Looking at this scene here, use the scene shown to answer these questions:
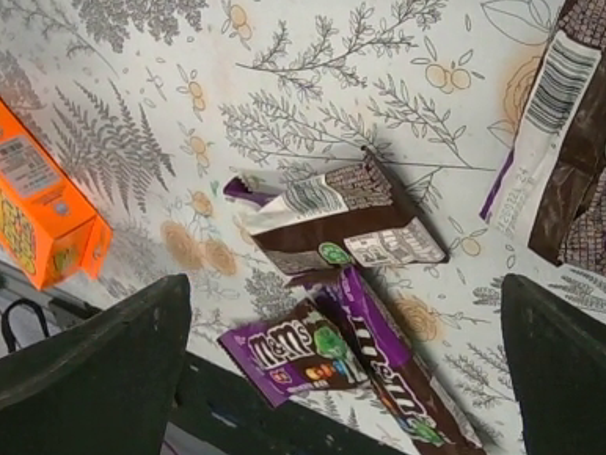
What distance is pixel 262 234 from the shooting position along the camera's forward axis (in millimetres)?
323

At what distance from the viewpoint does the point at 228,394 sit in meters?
0.513

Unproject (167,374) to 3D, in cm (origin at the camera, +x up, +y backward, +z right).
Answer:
(-3.1, -13.4, -2.9)

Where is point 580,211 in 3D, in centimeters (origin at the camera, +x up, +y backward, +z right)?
(0.5, -19.2, 8.9)

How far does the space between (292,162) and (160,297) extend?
0.190m

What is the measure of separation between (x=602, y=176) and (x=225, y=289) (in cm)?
28.6

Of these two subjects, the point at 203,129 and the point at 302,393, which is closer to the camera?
the point at 203,129

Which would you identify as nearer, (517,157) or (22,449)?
(22,449)

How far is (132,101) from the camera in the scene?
38.1 cm

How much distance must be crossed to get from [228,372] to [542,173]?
0.350 metres

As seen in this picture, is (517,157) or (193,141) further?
(193,141)

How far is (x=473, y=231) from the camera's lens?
259 mm

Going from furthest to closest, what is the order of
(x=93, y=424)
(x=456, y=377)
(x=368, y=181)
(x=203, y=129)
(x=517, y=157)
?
(x=203, y=129)
(x=456, y=377)
(x=368, y=181)
(x=517, y=157)
(x=93, y=424)

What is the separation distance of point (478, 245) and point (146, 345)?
17.6 cm

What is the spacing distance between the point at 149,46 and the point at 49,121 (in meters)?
0.167

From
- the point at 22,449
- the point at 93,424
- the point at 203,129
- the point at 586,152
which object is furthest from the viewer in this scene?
the point at 203,129

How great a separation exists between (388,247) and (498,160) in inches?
2.59

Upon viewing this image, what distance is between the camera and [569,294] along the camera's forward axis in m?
0.243

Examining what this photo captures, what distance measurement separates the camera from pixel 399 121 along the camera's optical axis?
0.255m

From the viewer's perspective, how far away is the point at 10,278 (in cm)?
76.2

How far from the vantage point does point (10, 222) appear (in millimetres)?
511

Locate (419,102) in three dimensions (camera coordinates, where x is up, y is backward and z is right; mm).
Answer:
(50, -244, 47)

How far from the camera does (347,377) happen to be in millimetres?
346
